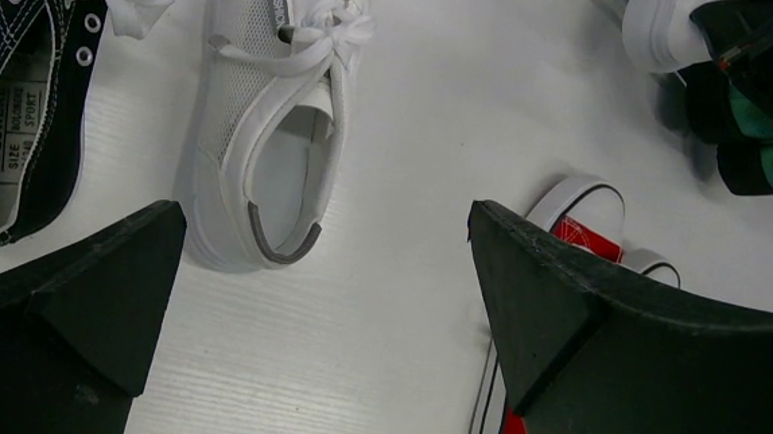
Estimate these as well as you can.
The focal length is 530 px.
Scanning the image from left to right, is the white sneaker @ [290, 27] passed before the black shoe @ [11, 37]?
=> no
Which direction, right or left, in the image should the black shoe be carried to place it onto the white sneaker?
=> right
